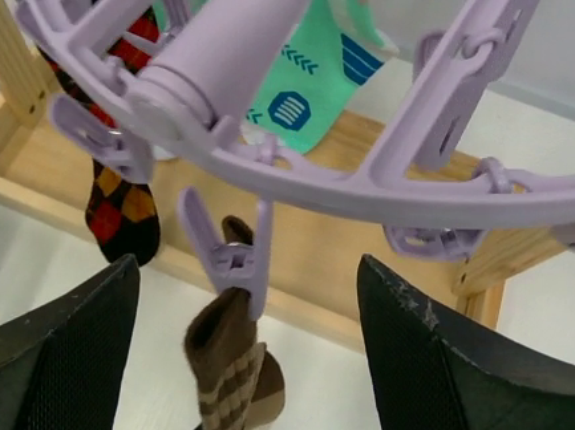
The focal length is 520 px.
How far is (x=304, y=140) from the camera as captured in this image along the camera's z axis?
59.1cm

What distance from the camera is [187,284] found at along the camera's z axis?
542mm

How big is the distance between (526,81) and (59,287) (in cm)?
62.6

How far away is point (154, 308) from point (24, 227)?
16.8cm

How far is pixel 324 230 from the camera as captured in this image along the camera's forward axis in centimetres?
58.0

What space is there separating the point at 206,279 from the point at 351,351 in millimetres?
165

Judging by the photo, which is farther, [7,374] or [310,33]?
[310,33]

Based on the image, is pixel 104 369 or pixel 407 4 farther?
pixel 407 4

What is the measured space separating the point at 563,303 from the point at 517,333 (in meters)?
0.069

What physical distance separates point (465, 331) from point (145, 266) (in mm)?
484

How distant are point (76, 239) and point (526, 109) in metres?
0.575

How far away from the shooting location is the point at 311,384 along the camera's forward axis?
0.522 meters

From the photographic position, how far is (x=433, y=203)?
139 mm

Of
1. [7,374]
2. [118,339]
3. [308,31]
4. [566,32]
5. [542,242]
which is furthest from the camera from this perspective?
[566,32]

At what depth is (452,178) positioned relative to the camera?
60.6 cm

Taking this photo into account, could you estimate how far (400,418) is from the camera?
0.110 metres

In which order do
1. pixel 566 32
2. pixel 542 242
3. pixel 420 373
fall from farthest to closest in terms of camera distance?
pixel 566 32
pixel 542 242
pixel 420 373

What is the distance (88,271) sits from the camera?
1.753 ft

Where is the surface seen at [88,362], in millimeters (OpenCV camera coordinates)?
(-39, 29, 102)

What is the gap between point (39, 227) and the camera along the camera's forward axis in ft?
1.786

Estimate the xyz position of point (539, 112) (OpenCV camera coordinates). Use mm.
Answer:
(326, -134, 683)

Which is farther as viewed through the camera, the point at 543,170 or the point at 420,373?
the point at 543,170

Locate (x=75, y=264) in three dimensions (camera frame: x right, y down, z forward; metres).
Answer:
(-0.223, 0.052, 0.535)
